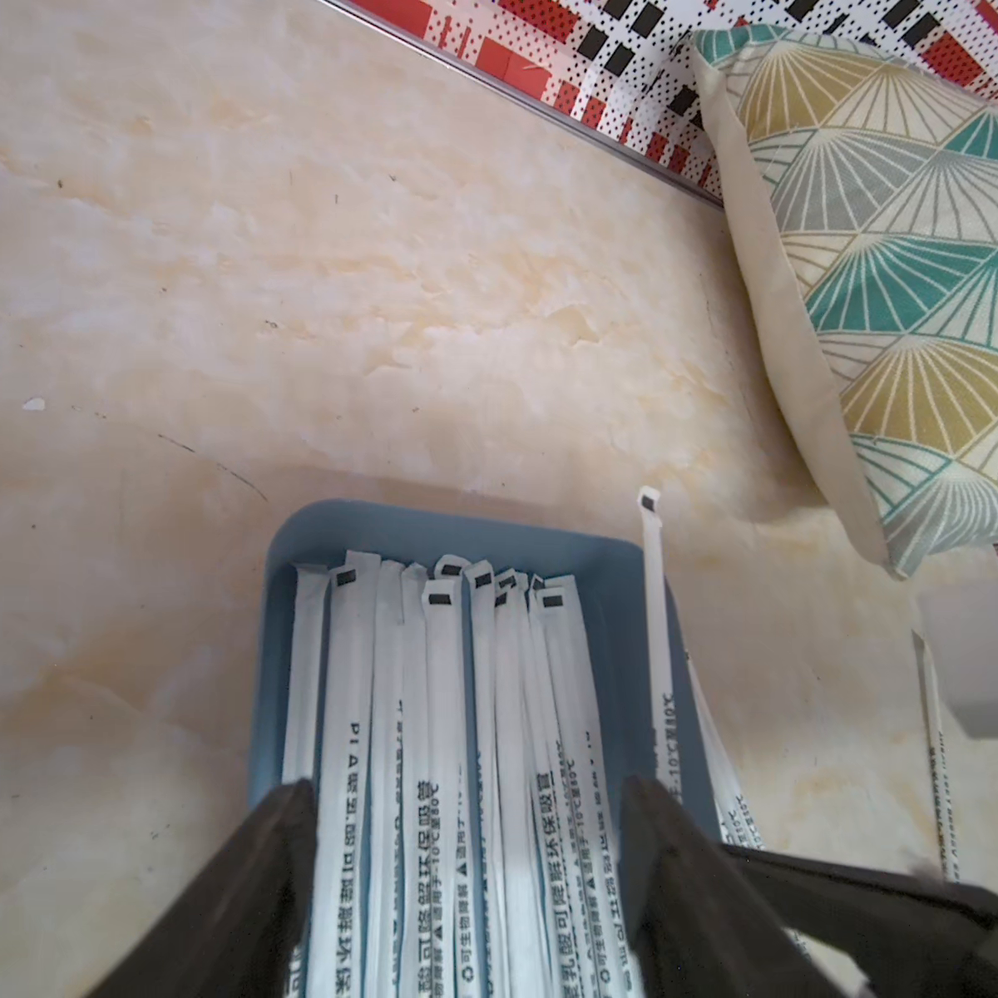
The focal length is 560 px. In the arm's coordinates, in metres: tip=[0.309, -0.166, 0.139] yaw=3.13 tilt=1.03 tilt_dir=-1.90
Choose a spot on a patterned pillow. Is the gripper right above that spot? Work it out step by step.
Patterned pillow: pixel (952, 303)
Going straight down, the gripper lands at: (290, 809)
Error right in the image: about 0.318 m
Error up in the image: about 0.247 m
Image right, in the arm's axes = (cos(yaw), sin(yaw)) = (cos(3.13), sin(3.13)) = (-1.000, 0.012)
Image up, in the arm's axes = (-sin(yaw), cos(yaw)) = (-0.012, -1.000)
Move = error right * image right + error up * image up = 0.318 * (-1.000, 0.012) + 0.247 * (-0.012, -1.000) = (-0.321, -0.243) m
New position = tip + move = (0.309, -0.166) + (-0.321, -0.243) = (-0.012, -0.409) m
Distance to move = sqrt((-0.321)^2 + (-0.243)^2) = 0.403 m
Lined up (within 0.02 m)? 0.403 >= 0.02, so no
